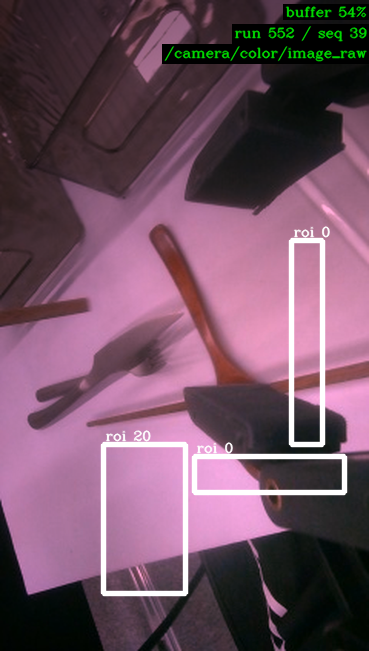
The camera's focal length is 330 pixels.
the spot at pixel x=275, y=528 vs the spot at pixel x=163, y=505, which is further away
The spot at pixel x=163, y=505
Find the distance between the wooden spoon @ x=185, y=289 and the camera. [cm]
About 22.8 centimeters
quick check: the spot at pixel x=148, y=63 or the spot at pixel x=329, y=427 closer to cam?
The spot at pixel x=329, y=427
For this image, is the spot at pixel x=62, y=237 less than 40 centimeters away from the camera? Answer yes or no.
Yes
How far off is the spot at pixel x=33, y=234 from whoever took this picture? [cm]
About 25.6 centimeters
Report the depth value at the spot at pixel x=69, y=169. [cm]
About 21.6 centimeters
